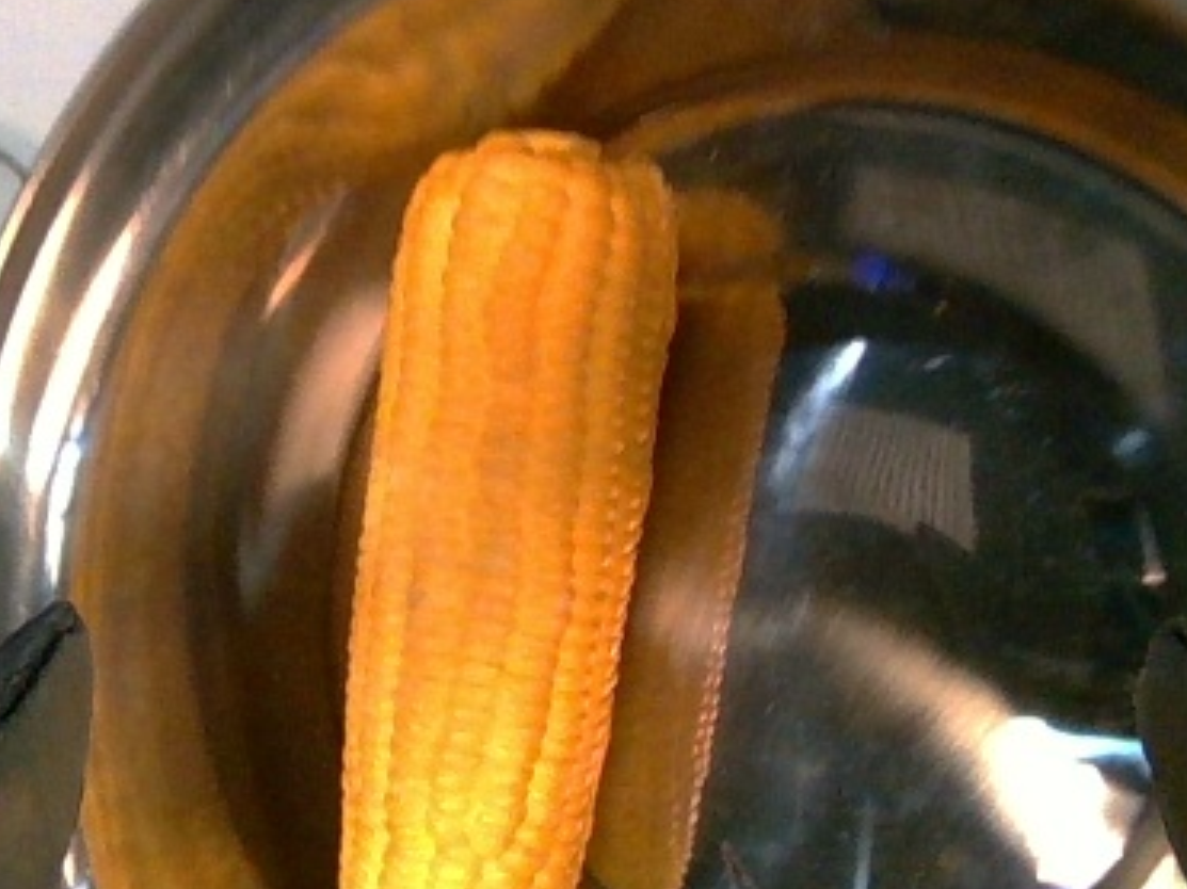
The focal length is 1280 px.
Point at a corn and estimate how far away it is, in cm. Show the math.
Position in the image: (532, 295)
Opposite edges: (359, 579), (623, 614)
Size in pixels = √((623 - 359)² + (614 - 579)²) = 266 px
Actual size ≈ 4.6 cm
Distance from the camera = focal length × actual size / size in pixels = 1280 × 4.6 / 266 = 22.1 cm
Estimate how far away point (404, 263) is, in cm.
21.5
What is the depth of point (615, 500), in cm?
21.5
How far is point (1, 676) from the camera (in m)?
0.09
